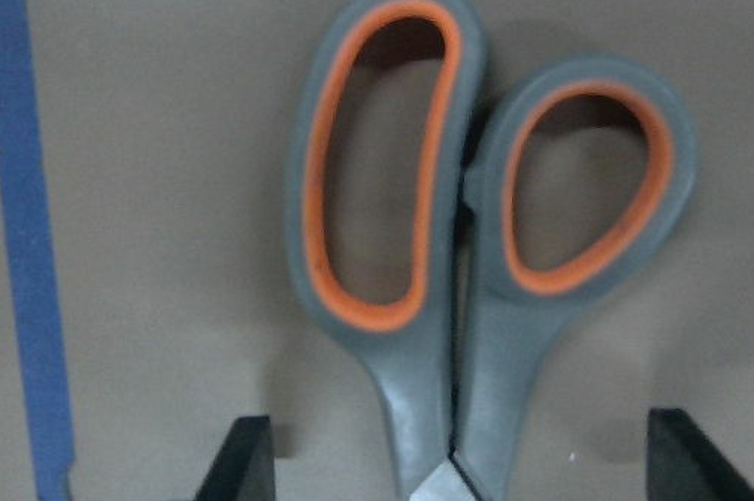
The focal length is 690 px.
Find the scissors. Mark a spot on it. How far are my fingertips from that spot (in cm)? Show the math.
Where the fingertips would meet: at (456, 433), depth ≈ 16.0 cm
Scissors: at (453, 439), depth ≈ 14.4 cm
Ahead = object depth - fingertip depth = 14.4 - 16.0 = -1.6 cm
Right of the fingertips ≈ -0.2 cm
Down from the fingertips ≈ -0.5 cm
Straight-line distance = √(ahead² + right² + down²) = √((-1.6)² + (-0.2)² + (-0.5)²) = 1.7 cm
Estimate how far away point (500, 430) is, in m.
0.142
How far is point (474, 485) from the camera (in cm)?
14.5
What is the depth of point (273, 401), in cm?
15.1
